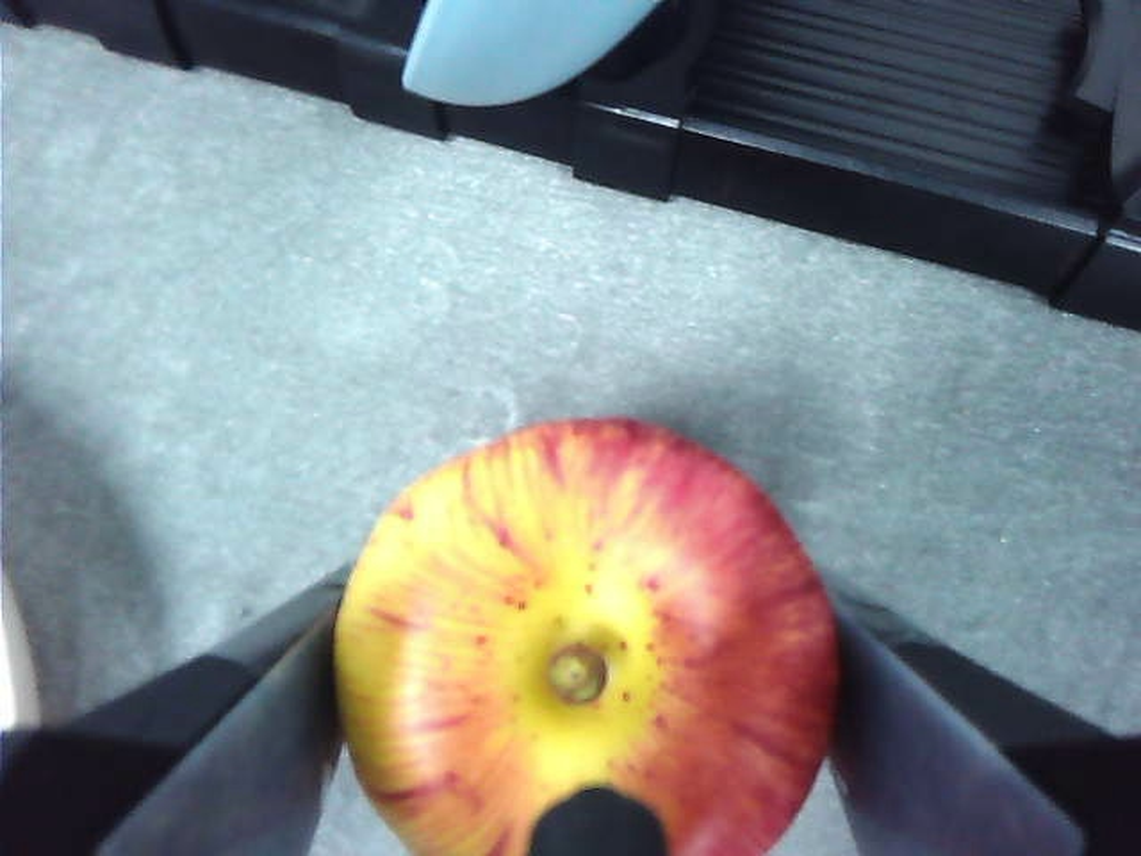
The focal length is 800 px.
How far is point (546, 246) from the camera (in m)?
0.19
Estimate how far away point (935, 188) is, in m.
0.17
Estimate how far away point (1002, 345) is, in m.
0.17
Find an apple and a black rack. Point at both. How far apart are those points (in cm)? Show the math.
Apple: pixel (583, 607), depth ≈ 9.6 cm
Black rack: pixel (960, 134), depth ≈ 18.4 cm
Offset in the image plane ≈ 12.3 cm
Depth offset = 18.4 - 9.6 = 8.8 cm
Straight-line distance = √(offset in the image plane² + depth offset²) = √(12.3² + 8.8²) = 15.1 cm
